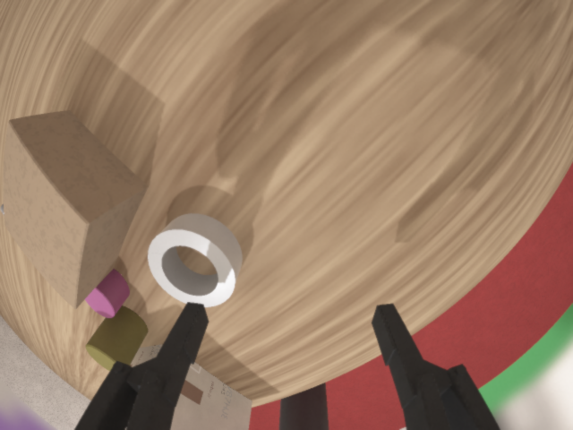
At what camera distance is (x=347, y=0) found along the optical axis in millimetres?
72

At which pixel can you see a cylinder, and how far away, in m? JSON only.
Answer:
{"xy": [109, 295], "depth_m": 0.121}

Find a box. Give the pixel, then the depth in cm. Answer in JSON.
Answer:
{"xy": [66, 201], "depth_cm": 6.4}

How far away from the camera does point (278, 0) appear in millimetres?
74

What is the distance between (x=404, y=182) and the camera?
4.18 inches

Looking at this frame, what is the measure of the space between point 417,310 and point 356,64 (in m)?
0.16

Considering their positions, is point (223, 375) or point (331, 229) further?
point (223, 375)

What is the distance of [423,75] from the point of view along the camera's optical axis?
84 mm

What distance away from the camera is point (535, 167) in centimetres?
9.4

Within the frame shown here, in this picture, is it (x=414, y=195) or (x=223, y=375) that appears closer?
(x=414, y=195)

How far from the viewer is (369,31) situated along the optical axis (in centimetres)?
7.8

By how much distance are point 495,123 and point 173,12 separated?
18.2cm

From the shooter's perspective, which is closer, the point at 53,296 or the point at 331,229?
the point at 331,229

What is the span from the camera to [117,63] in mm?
83

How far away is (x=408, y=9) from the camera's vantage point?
7.0 cm

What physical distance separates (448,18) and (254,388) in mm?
327

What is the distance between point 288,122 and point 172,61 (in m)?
0.07

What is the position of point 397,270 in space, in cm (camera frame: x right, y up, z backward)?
(6.7, -3.3, -12.7)

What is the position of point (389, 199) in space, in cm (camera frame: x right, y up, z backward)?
(5.2, 0.8, -11.0)
